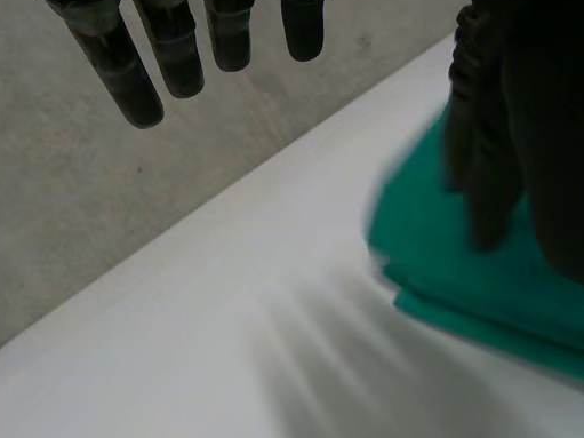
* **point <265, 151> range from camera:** 0.740 meters
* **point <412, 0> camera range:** 0.756 meters
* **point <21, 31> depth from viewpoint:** 0.602 meters
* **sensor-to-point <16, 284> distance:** 0.675 meters
